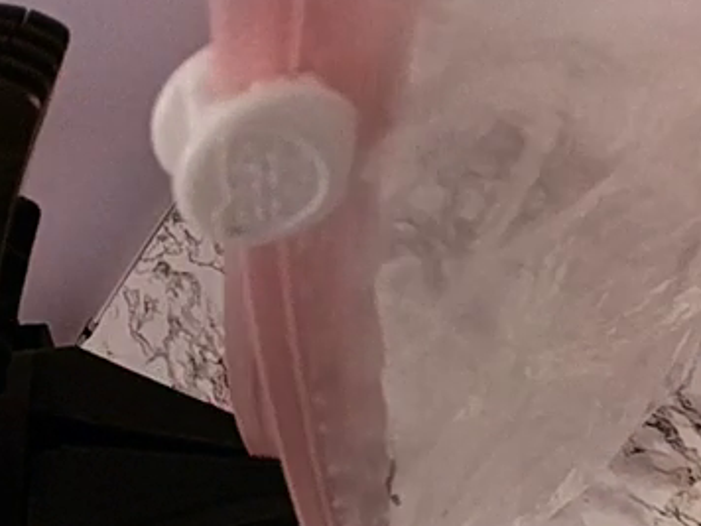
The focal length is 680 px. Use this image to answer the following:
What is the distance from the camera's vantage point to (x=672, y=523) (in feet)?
1.003

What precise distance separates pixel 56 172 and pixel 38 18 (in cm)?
61.0

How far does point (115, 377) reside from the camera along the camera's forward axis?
5.48 inches

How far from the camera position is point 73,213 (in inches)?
25.88

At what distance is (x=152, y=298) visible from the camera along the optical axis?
0.615 meters

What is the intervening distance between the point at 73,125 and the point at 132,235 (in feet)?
0.436

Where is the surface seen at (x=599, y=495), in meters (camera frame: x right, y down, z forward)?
(0.134, 0.124, 0.334)

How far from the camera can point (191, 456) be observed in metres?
0.129

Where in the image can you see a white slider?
[260,146]

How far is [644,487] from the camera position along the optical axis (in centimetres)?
32.2

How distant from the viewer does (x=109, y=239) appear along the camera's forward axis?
69.3 cm

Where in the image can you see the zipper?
(298,434)

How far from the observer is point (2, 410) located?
12.3 centimetres

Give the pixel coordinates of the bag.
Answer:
[595,255]

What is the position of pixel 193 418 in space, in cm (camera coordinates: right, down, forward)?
(-3.3, 3.2, 13.8)
